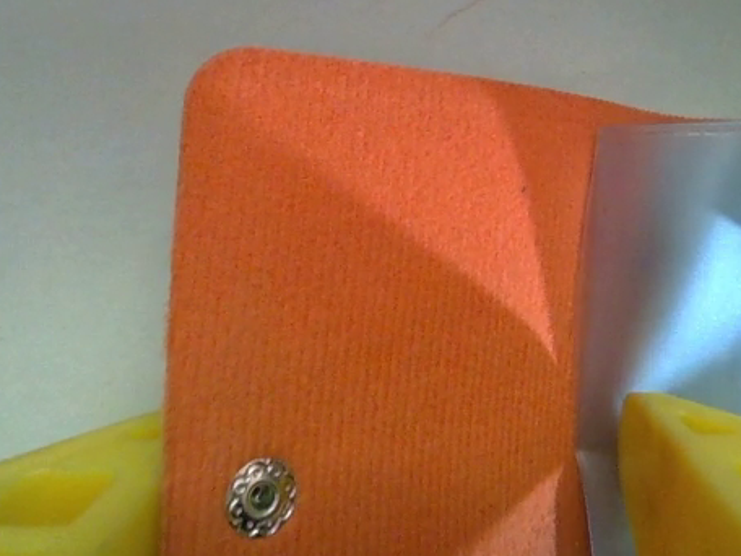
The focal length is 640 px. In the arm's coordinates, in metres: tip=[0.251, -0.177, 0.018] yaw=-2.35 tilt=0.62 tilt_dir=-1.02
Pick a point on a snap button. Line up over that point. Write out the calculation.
Snap button: at (260, 498)
Spot straight below the gripper: (429, 428)
Offset right in the picture ≈ -0.023 m
Offset up in the picture ≈ -0.003 m
Picture right, in the arm's axes = (cos(yaw), sin(yaw)) = (cos(-2.35), sin(-2.35)) = (-0.703, -0.711)
Picture up, in the arm's axes = (-sin(yaw), cos(yaw)) = (0.711, -0.703)
Move = offset right × picture right + offset up × picture up = -0.023 × (-0.703, -0.711) + (-0.003) × (0.711, -0.703) = (0.014, 0.018) m
Goal = tip + move = (0.251, -0.177) + (0.014, 0.018) = (0.265, -0.159) m
Length of the move = √(0.014² + 0.018²) = 0.023 m
Lined up before moving (within 0.02 m)? 0.023 ≥ 0.02, so no
